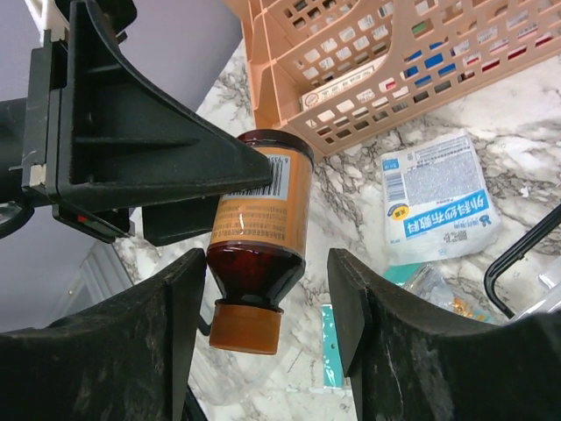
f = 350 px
Which lies nearer to the arm's fingertips, the orange cap or the brown medicine bottle?
=> the brown medicine bottle
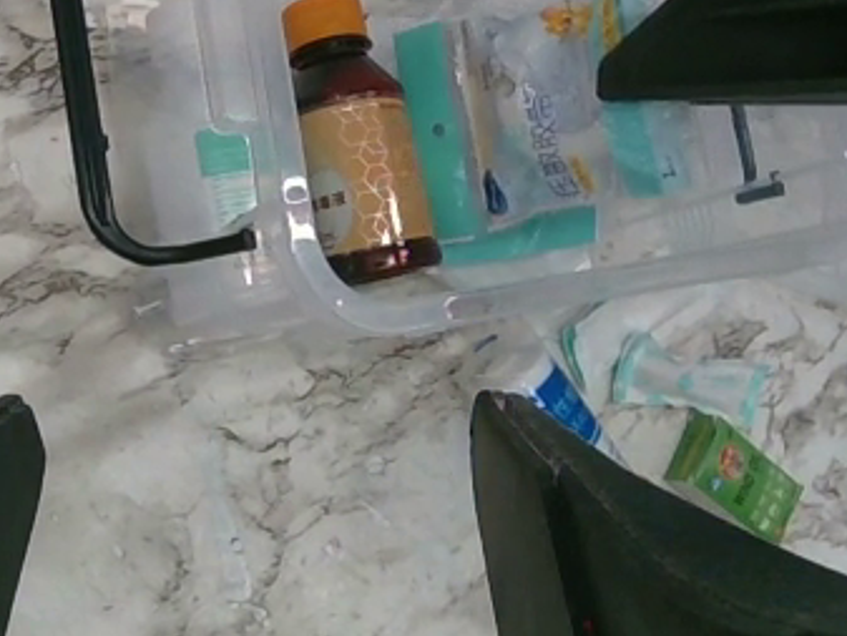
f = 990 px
Which lies nearer to the arm's fingertips, the brown bottle or the orange cap?
=> the brown bottle
